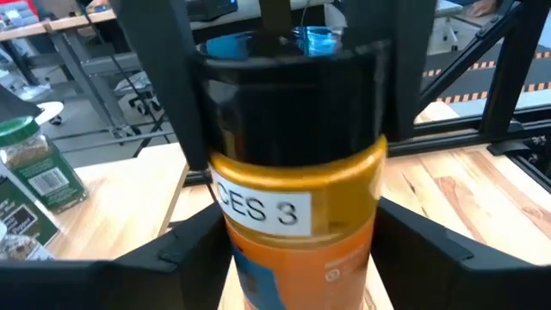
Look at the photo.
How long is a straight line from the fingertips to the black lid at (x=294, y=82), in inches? 2.7 in.
